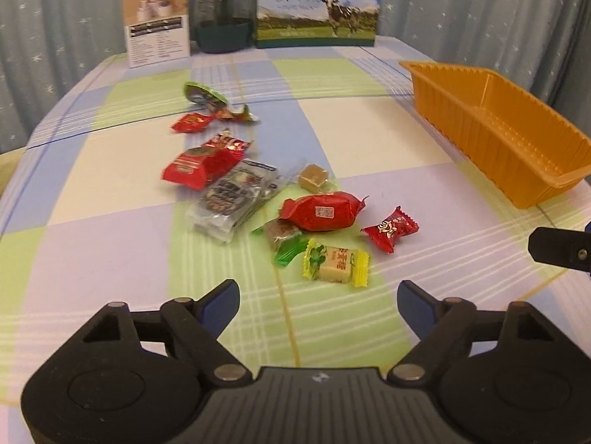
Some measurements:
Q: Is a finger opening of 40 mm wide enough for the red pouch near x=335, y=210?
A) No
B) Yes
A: B
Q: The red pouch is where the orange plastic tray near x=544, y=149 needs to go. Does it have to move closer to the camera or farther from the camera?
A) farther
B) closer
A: B
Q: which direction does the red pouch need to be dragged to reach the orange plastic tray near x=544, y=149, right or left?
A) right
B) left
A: A
